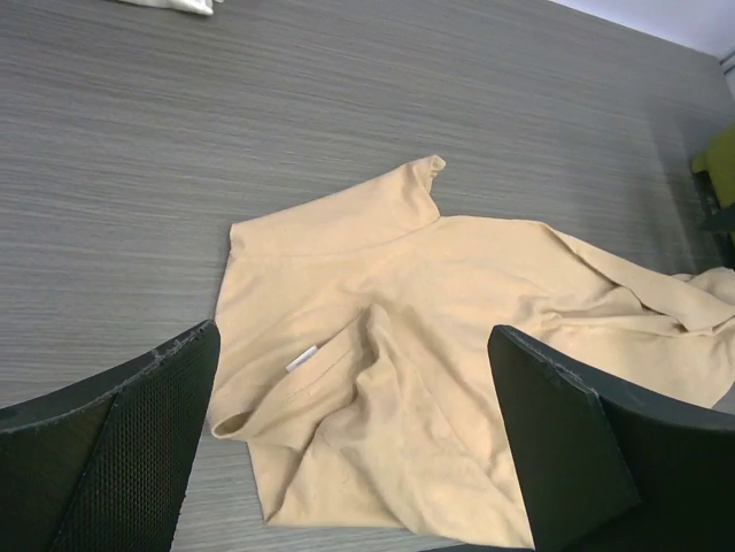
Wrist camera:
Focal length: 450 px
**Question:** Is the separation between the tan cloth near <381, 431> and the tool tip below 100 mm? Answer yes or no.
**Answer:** No.

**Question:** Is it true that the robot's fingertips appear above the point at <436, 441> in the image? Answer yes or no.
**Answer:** Yes.

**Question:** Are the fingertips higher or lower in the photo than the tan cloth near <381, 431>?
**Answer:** Higher.

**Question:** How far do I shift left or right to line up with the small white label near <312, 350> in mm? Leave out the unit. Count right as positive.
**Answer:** -41

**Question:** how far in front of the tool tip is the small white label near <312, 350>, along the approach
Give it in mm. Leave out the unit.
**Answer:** 111

